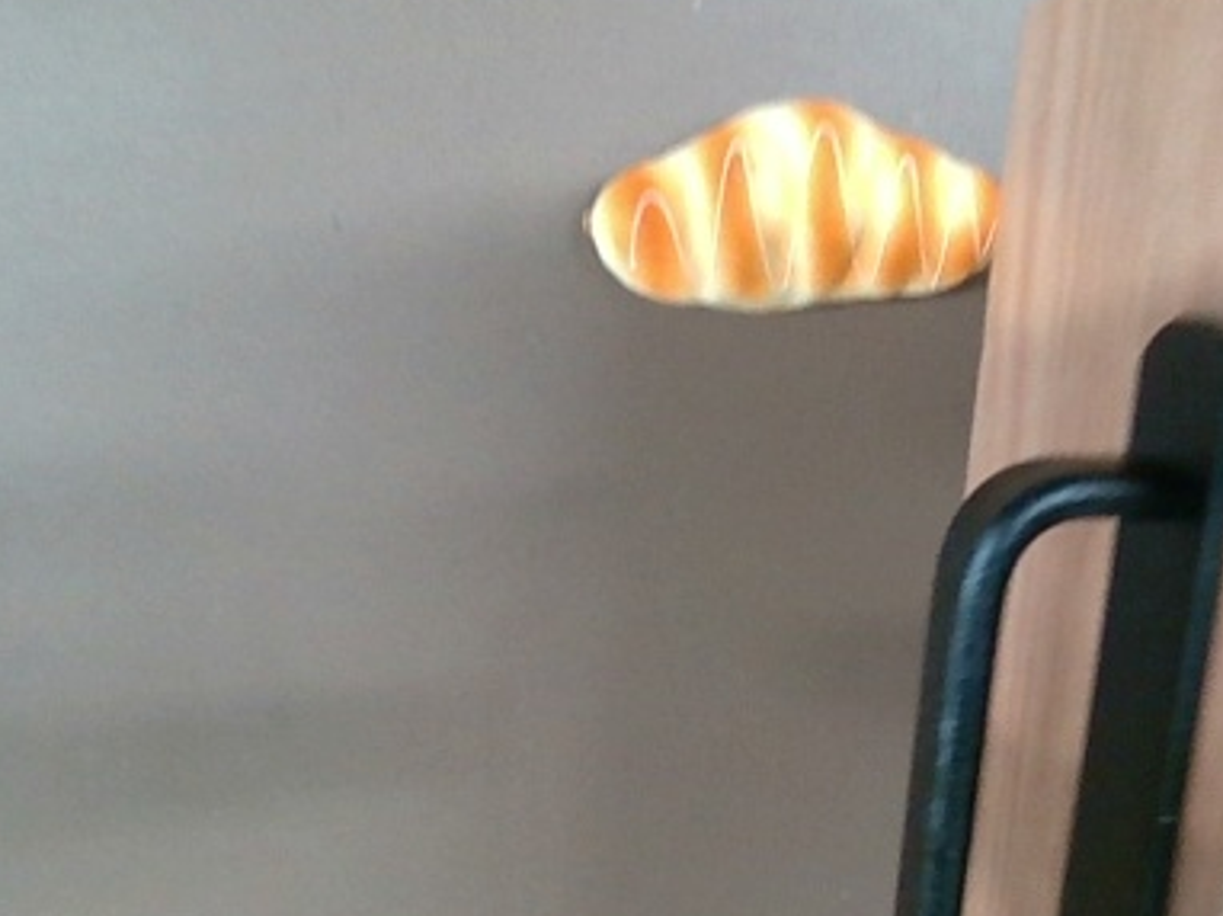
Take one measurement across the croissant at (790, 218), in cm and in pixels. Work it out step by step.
Physical span ~ 6.3 cm
Edge pixels: (790, 100), (790, 309)
Apparent span = 309 - 100 = 209 px
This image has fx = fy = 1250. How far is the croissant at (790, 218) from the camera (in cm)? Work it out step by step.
Distance from the camera = focal length * physical span / apparent span = 1250 * 6.3 / 209 = 37.7 cm
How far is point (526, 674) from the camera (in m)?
0.436
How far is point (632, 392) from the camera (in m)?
0.419
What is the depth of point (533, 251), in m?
0.404
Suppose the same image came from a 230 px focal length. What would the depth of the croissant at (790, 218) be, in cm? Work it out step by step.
Distance from the camera = focal length * physical span / apparent span = 230 * 6.3 / 209 = 6.9 cm
